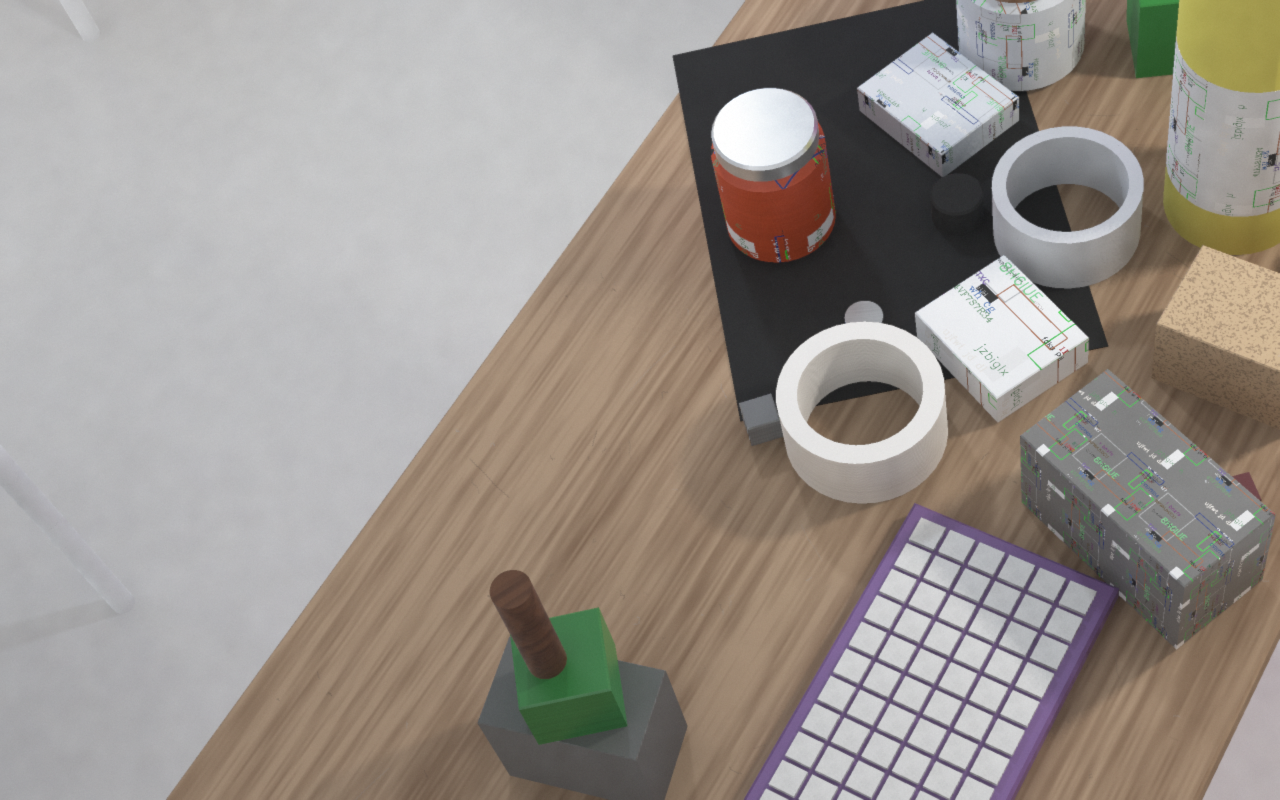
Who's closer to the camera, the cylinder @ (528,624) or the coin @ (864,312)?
The cylinder.
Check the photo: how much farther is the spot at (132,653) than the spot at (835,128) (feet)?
3.2 ft.
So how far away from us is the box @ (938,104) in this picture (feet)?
4.3 ft.
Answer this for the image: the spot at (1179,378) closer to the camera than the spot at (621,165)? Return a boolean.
True
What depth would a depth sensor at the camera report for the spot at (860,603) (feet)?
3.7 ft.
